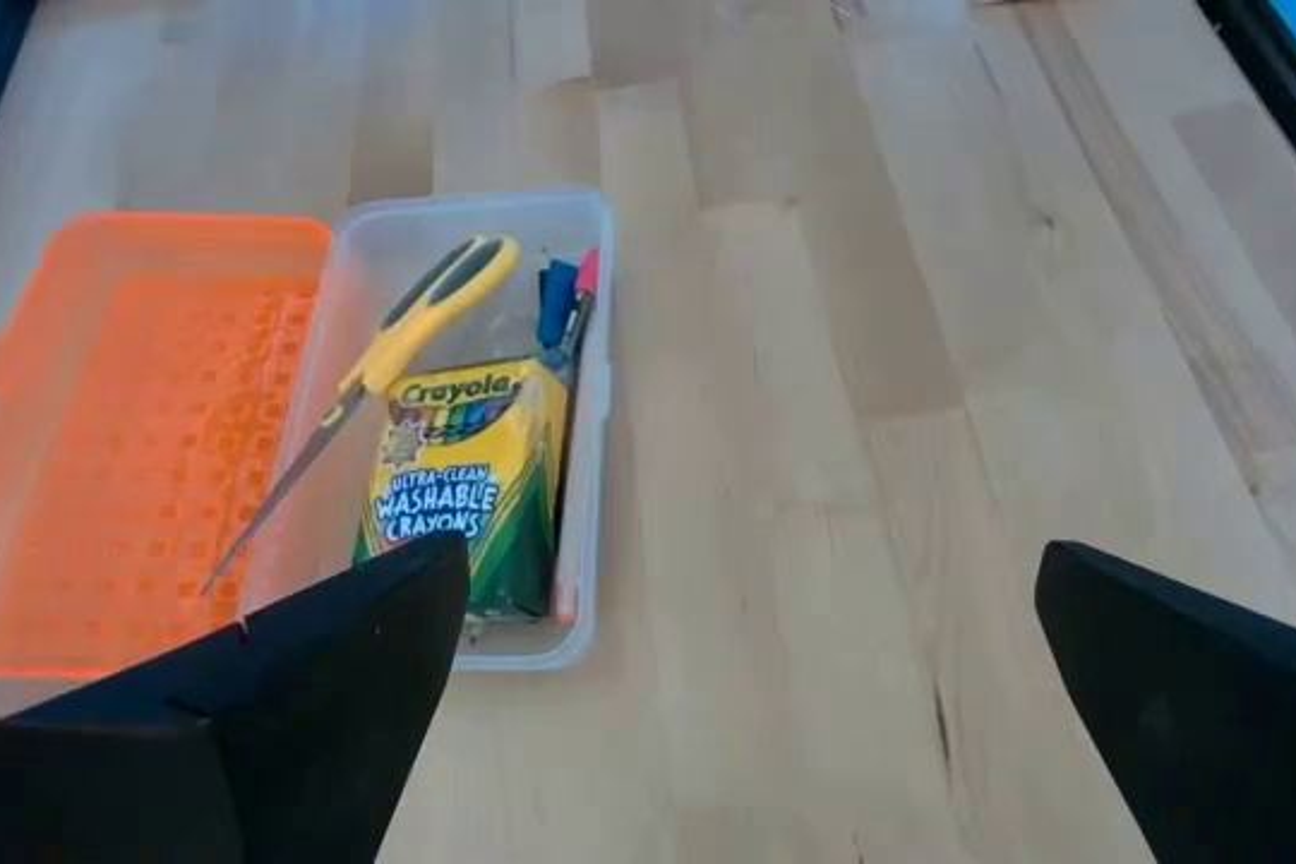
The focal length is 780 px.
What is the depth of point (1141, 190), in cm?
36.3
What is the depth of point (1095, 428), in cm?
31.5
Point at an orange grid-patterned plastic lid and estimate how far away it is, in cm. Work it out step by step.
Pixel: (114, 445)
Endpoints: (42, 677), (160, 214)
Apparent size = sqrt((160 - 42)^2 + (677 - 214)^2) = 478 px
Physical size ≈ 22.5 cm
Distance from the camera = focal length * physical size / apparent size = 780 * 22.5 / 478 = 36.7 cm
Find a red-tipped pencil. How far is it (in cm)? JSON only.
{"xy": [584, 284], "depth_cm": 35.3}
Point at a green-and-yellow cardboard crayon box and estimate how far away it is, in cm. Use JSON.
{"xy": [466, 481], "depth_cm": 29.0}
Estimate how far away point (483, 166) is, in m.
0.422
